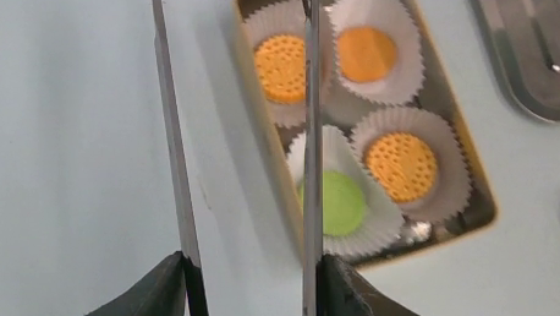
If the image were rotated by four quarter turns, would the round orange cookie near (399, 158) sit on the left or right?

right

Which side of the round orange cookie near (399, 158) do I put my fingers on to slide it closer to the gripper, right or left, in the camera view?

right

